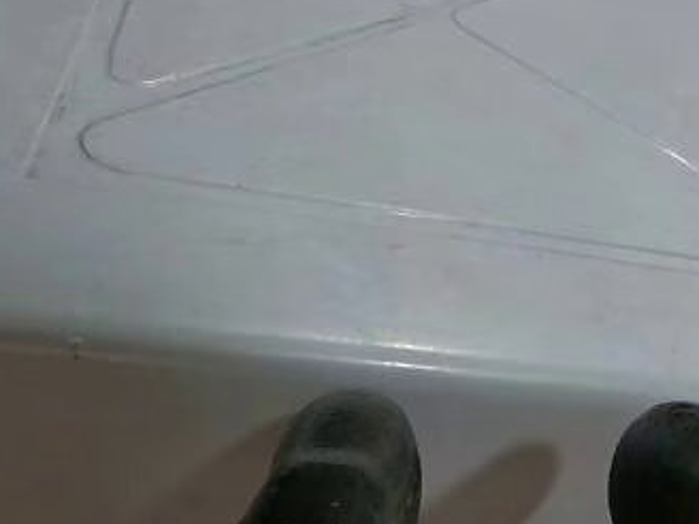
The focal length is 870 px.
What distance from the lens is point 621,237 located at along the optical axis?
0.517ft

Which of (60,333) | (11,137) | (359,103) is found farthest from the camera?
(359,103)

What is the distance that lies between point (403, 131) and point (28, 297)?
8.3 centimetres

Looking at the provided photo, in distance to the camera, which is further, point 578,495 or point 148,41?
point 148,41

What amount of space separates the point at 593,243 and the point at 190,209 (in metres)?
0.070

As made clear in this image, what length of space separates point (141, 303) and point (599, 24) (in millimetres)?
182

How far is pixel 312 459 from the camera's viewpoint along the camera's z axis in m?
0.079

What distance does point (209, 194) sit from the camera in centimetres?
14.3

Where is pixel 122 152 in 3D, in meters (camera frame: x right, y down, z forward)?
(-0.036, -0.017, 0.147)

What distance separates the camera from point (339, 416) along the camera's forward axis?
96 mm

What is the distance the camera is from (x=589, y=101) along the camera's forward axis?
0.671 ft

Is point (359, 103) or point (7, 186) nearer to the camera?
point (7, 186)

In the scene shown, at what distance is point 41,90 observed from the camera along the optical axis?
156 mm

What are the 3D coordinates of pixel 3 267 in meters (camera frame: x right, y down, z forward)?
(-0.045, 0.001, 0.119)

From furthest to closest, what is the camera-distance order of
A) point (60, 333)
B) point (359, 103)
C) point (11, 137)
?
point (359, 103) → point (11, 137) → point (60, 333)

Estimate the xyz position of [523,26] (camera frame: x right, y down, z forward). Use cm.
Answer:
(4.7, -6.3, 23.6)

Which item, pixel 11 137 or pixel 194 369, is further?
pixel 11 137

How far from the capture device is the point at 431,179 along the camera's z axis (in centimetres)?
16.1

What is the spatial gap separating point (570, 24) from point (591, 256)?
0.116 metres

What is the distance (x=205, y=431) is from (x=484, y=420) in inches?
1.59

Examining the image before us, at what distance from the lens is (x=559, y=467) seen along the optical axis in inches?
5.20

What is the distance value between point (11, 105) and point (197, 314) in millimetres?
56

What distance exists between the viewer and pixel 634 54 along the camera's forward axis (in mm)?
236
